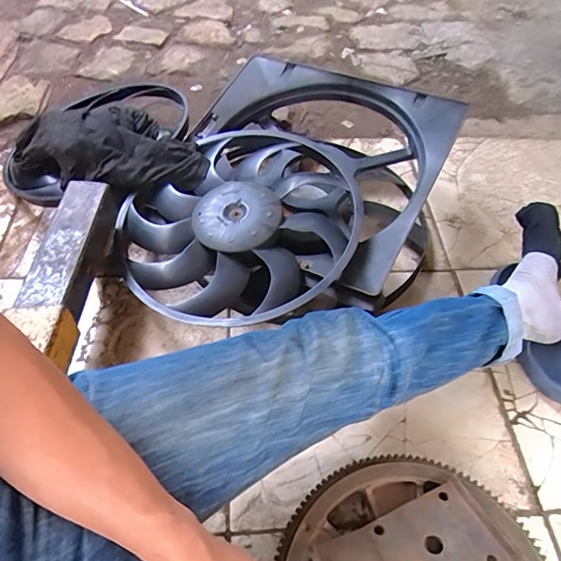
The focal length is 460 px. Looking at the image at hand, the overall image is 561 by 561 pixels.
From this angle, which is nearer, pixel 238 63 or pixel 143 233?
pixel 143 233

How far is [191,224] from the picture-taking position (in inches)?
29.68

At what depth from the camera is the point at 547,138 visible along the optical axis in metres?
1.085

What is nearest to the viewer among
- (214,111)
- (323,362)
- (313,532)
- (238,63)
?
(323,362)

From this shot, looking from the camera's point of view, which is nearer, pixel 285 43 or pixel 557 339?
pixel 557 339

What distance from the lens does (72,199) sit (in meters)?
0.679

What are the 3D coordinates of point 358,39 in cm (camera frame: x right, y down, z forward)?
(22.8, -69.9, 132.6)

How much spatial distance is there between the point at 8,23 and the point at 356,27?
0.966 meters

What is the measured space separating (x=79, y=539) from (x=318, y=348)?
0.863 feet

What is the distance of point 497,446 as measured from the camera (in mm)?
648

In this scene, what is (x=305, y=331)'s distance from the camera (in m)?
0.494

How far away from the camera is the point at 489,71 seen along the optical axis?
126.8 cm

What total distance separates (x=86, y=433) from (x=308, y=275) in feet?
1.464

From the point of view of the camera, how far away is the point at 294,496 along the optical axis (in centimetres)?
59.5

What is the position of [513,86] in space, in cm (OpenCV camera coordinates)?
(60.6, -50.4, 118.3)

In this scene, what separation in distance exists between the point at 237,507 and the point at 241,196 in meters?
0.469

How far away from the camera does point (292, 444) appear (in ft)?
1.541

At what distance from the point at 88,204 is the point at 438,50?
46.65 inches

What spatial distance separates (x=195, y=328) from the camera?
74.2cm

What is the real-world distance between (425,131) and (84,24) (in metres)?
1.046

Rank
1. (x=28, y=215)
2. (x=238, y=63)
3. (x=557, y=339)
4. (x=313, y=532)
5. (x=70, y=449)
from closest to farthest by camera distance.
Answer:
(x=70, y=449), (x=313, y=532), (x=557, y=339), (x=28, y=215), (x=238, y=63)

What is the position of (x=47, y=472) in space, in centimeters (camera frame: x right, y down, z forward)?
(-16.0, 13.2, 31.6)

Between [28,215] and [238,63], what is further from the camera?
[238,63]
